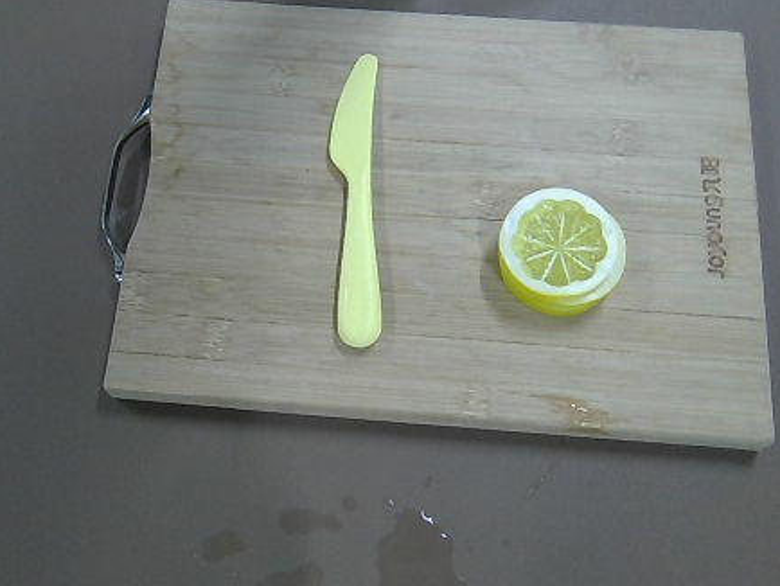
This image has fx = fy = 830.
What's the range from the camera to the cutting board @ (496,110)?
18.1 inches
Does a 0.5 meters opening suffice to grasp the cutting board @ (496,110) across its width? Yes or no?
yes
